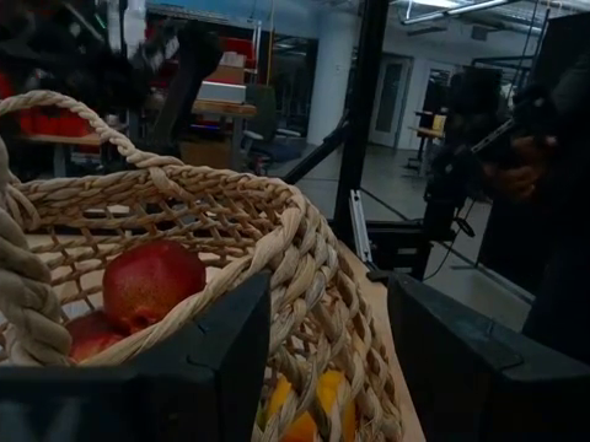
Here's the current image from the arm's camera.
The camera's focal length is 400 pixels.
How far into the scene is the point at (547, 361), counting from the camera in cm? A rough figure will do. Return JSON.

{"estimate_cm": 6}

whether the point at (81, 419) is farther from the viewer than the point at (65, 136)
Return JSON.

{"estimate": false}

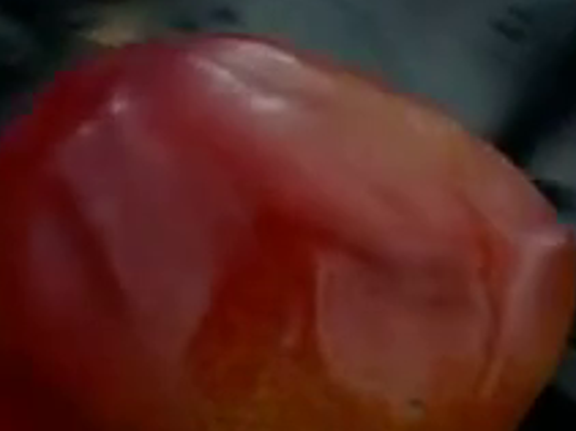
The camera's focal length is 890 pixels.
How far into the scene is the point at (146, 377), counting from the camera in cm? A rough figure will do. Return JSON.

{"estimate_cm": 7}

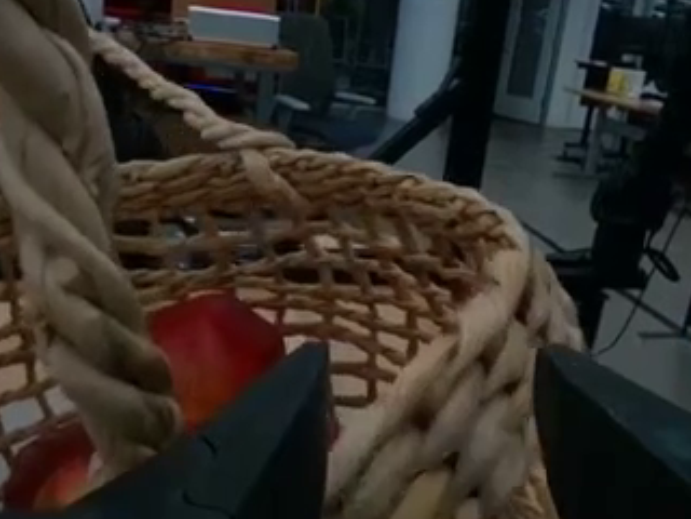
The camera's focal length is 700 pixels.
How far into the scene is the point at (318, 411), counting from the camera in cm? A rough figure will do. Return JSON.

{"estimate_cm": 9}

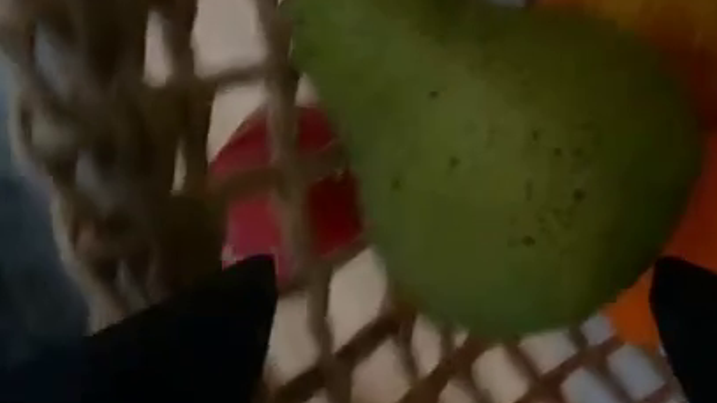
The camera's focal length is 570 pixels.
How far into the scene is the point at (522, 205), counting from the camera in cm? A rough figure will do. Return JSON.

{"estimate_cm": 10}

